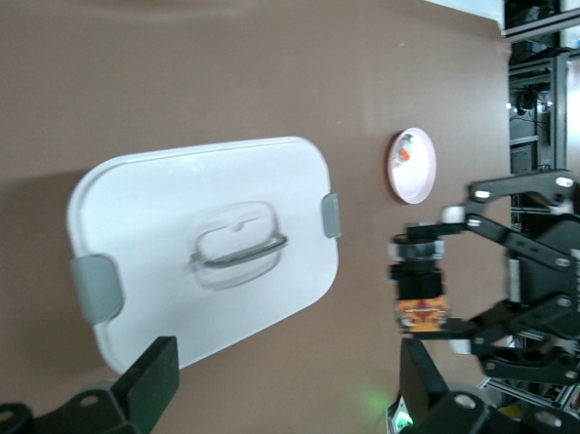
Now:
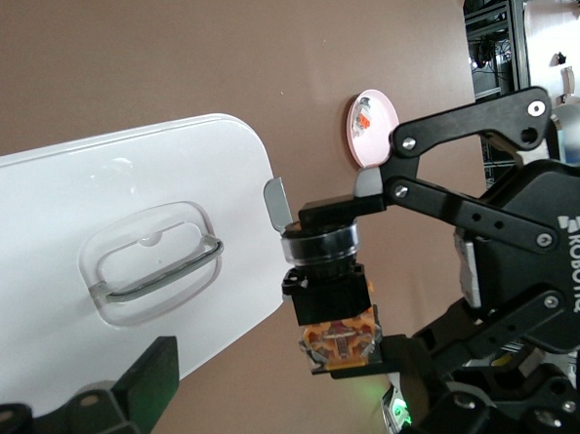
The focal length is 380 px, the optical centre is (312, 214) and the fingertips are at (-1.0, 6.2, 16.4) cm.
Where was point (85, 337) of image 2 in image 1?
[183, 292]
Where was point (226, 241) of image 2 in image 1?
[289, 237]
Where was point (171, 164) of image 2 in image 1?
[257, 172]
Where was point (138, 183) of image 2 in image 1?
[232, 183]
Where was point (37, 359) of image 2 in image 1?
[151, 302]
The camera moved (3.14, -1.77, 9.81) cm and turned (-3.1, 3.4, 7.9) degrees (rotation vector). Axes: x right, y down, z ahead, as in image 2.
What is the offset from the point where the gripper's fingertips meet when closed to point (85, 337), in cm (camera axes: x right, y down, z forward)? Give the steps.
Same point in image 1: (183, 292)
Lens distortion: small
Without the rotation = (183, 292) rotated by (3.1, -3.4, -7.9) degrees = (170, 291)
Parallax in x = 170 − 85 = 85 px
Pixels from centre = 170 − 312 = -142 px
Depth = (focal length × move right − pixels from centre × move ahead) / parallax = (380 × 3.14 − (-142) × 9.81) / 85 = (1193.2 − (-1393.02)) / 85 = 2586.22 / 85 = 30.4 cm
Right of the camera ≈ -18.4 cm
Down from the camera ≈ 10.0 cm
From the fingertips = (right, down, depth) − fingertips = (-18.4, 10.0, 30.4) − (-1.0, 6.2, 16.4) = (-17.4, 3.8, 14.0) cm
If I closed now, would that point be between the fingertips? no
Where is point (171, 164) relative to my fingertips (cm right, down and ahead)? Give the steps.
Same point in image 1: (257, 172)
Lens distortion: small
Without the rotation = (257, 172) rotated by (3.1, -3.4, -7.9) degrees = (227, 160)
Parallax in x = 227 − 171 = 56 px
Pixels from centre = 227 − 312 = -85 px
Depth = (focal length × move right − pixels from centre × move ahead) / parallax = (380 × 3.14 − (-85) × 9.81) / 56 = (1193.2 − (-833.85)) / 56 = 2027.05 / 56 = 36.2 cm
Right of the camera = (x − centre x) × depth / focal length = (171 − 312) × 36.2 / 380 = -13.4 cm
Down from the camera = (y − centre y) × depth / focal length = (164 − 214) × 36.2 / 380 = -4.8 cm
From the fingertips = (right, down, depth) − fingertips = (-13.4, -4.8, 36.2) − (-1.0, 6.2, 16.4) = (-12.4, -11.0, 19.8) cm
If I closed now, would that point be between the fingertips? no
